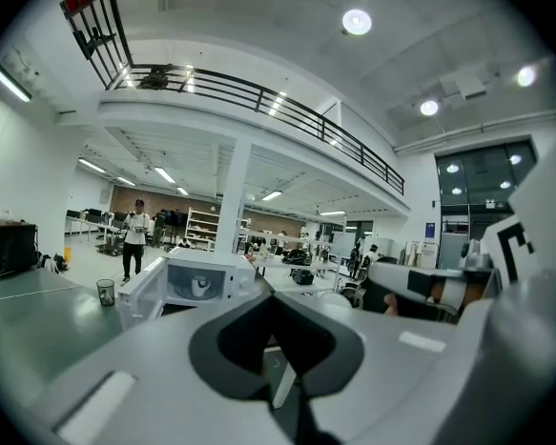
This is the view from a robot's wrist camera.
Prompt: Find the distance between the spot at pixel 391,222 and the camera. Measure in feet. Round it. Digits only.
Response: 14

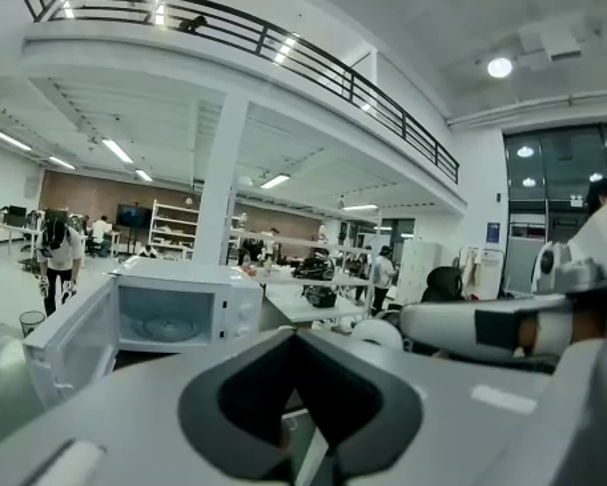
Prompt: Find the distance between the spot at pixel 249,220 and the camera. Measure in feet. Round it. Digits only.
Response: 18

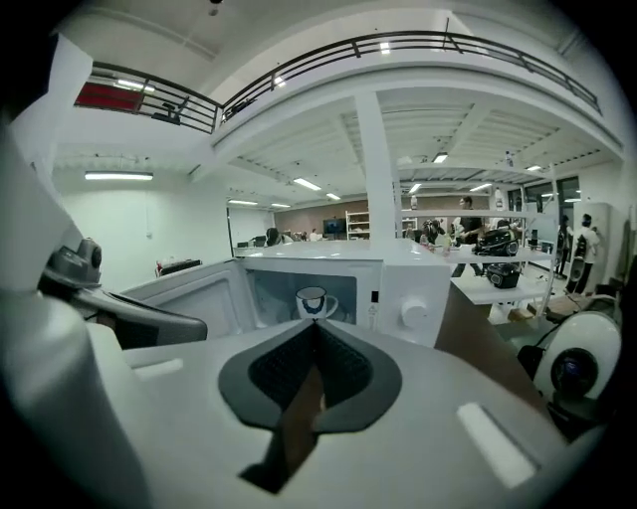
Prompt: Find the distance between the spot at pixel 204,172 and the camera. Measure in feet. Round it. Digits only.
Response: 7

